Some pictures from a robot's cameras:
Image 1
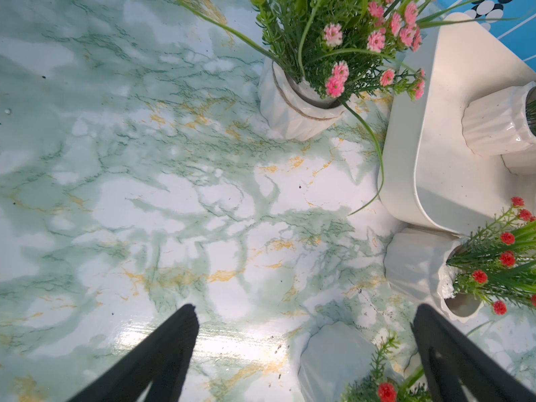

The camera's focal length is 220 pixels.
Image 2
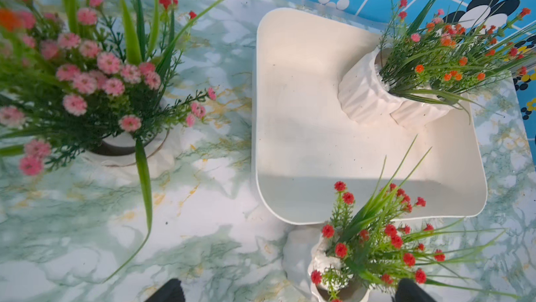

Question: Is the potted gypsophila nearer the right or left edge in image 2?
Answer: Left

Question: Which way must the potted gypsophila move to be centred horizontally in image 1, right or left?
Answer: Left

